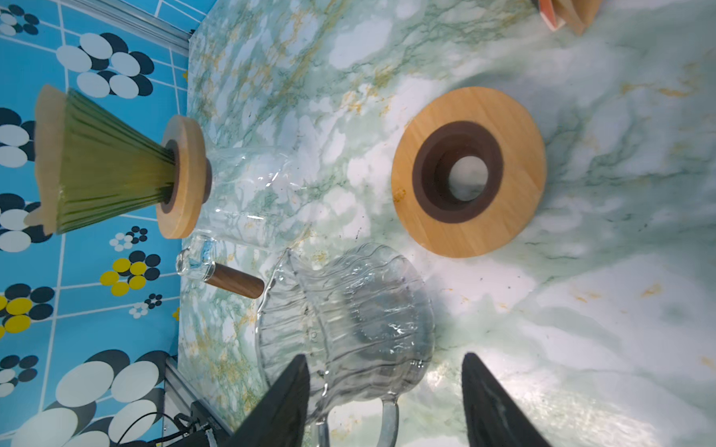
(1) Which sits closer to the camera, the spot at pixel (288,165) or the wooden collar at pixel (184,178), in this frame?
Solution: Looks like the wooden collar at pixel (184,178).
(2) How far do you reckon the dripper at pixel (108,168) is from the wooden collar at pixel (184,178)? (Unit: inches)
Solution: approx 1.6 inches
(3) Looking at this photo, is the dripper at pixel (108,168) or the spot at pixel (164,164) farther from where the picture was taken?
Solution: The spot at pixel (164,164) is more distant.
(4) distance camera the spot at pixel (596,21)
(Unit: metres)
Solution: The depth is 0.131 metres.
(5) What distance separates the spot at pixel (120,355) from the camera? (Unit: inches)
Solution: The spot at pixel (120,355) sits about 25.4 inches away.
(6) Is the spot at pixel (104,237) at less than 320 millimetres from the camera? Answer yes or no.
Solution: no
